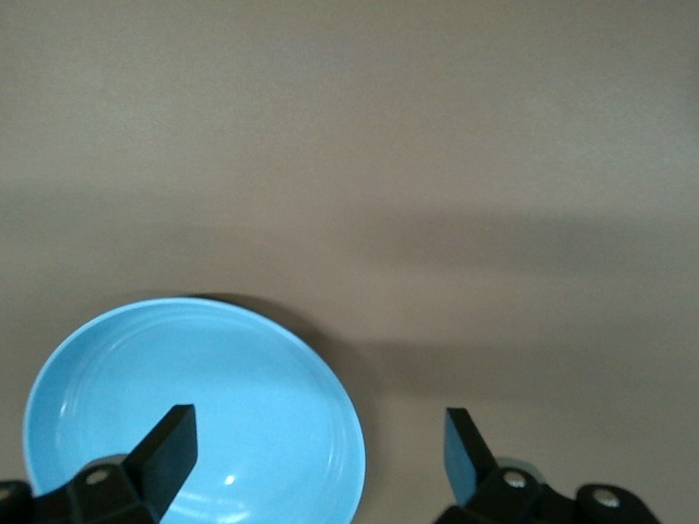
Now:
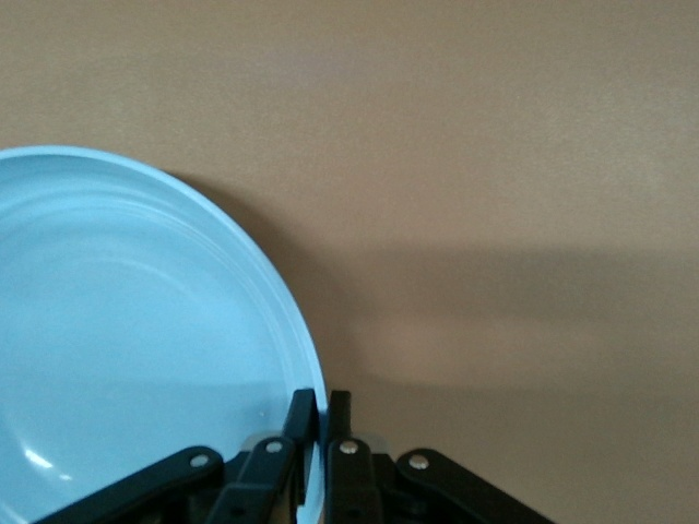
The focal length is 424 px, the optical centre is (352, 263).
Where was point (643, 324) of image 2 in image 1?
[574, 379]
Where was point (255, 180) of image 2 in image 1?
[302, 281]
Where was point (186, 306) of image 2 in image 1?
[257, 369]
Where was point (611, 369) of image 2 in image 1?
[551, 409]
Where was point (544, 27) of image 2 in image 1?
[507, 180]
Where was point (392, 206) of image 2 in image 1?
[399, 300]
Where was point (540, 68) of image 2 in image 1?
[504, 207]
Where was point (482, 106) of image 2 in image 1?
[463, 233]
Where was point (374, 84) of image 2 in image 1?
[387, 218]
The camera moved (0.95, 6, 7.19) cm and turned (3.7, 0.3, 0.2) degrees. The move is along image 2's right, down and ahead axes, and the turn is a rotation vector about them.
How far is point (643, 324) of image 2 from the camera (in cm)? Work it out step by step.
Match in image 1: (574, 379)
Lens distortion: small
With the camera's turn undone = (574, 379) rotated by (-3.7, -0.3, -0.2) degrees = (576, 408)
Shift in y = 408 − 324 = 84 px
Pixels from centre = 408 − 263 = 145 px
Depth = (focal length × move down − pixels from centre × move ahead) ÷ shift = (424 × 6 − 145 × 7.19) ÷ 84 = (2544 − 1042.55) ÷ 84 = 1501.45 ÷ 84 = 17.9 cm
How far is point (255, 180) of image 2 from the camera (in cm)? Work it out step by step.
Match in image 1: (302, 281)
Lens distortion: small
With the camera's turn undone = (302, 281) rotated by (-3.7, -0.3, -0.2) degrees = (300, 309)
Shift in y = 309 − 180 = 129 px
Pixels from centre = 309 − 263 = 46 px
Depth = (focal length × move down − pixels from centre × move ahead) ÷ shift = (424 × 6 − 46 × 7.19) ÷ 129 = (2544 − 330.74) ÷ 129 = 2213.26 ÷ 129 = 17.2 cm
